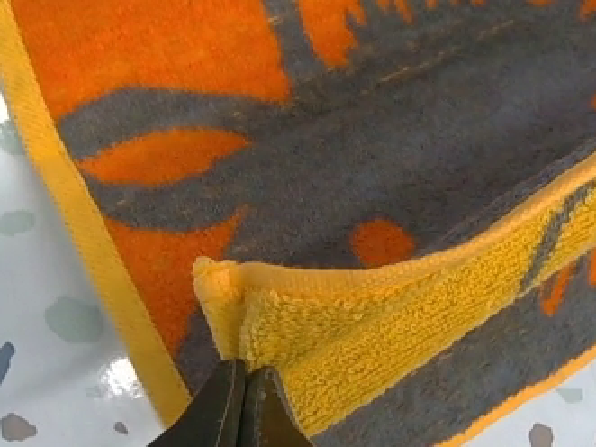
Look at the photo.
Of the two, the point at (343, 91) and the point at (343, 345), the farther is the point at (343, 91).
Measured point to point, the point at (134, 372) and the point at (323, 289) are 4 in apart.
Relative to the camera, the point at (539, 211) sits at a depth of 6 in.
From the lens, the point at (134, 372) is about 9 in away.
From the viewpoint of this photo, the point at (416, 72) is 10 in away.
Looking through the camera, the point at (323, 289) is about 5 in away.
